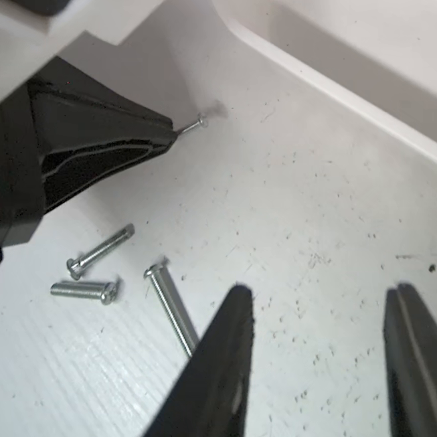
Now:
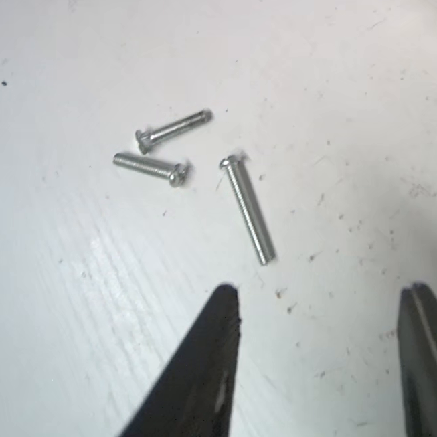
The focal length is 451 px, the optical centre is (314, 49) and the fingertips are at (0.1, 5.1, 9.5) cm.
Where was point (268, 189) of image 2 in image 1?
[189, 287]
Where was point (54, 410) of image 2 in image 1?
out of view
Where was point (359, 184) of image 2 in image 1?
[266, 265]
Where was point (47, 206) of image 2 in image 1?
out of view
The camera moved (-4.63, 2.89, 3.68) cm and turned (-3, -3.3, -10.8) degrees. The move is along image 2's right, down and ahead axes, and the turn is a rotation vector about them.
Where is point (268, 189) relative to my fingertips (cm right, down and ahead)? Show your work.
Same point in image 1: (189, 287)
Lens distortion: small
Corrected for the turn = (189, 287) rotated by (3, 3.3, 10.8) degrees = (181, 230)
Shift in x = 181 - 268 = -87 px
Pixels from centre = 181 - 314 = -133 px
Depth = (focal length * move right - pixels from centre * move ahead) / shift = (451 * (-4.63) - (-133) * 3.68) / (-87) = (-2088.13 - (-489.44)) / (-87) = -1598.69 / (-87) = 18.4 cm
Right of the camera ~ -1.9 cm
Down from the camera ~ 5.3 cm
From the fingertips = (right, down, depth) - fingertips = (-1.9, 5.3, 18.4) - (0.1, 5.1, 9.5) = (-2.0, 0.2, 8.9) cm
Between the fingers? no
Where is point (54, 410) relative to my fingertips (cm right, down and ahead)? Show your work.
Same point in image 1: out of view, so can't triangulate
Depth ~ 16.6 cm
Right of the camera ~ -9.6 cm
Down from the camera ~ 12.4 cm
From the fingertips = (right, down, depth) - fingertips = (-9.6, 12.4, 16.6) - (0.1, 5.1, 9.5) = (-9.7, 7.3, 7.1) cm
Between the fingers? no
